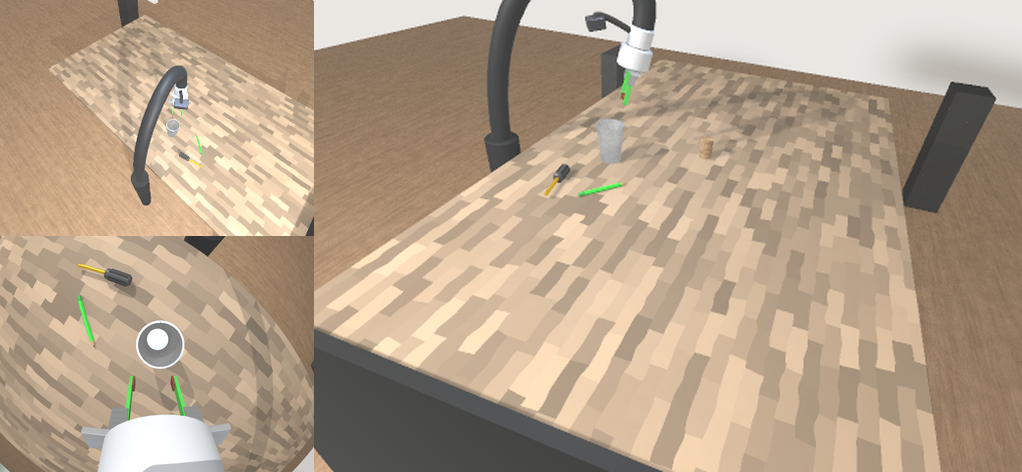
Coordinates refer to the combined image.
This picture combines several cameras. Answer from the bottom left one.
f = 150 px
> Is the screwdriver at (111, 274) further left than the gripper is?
Yes.
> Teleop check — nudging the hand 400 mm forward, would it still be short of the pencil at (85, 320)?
No.
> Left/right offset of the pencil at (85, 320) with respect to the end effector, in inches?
Left by 5.5 in.
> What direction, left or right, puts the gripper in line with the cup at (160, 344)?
Right.
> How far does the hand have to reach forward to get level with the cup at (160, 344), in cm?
15.7 cm.
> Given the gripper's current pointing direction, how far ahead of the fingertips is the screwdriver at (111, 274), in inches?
7.0 in.
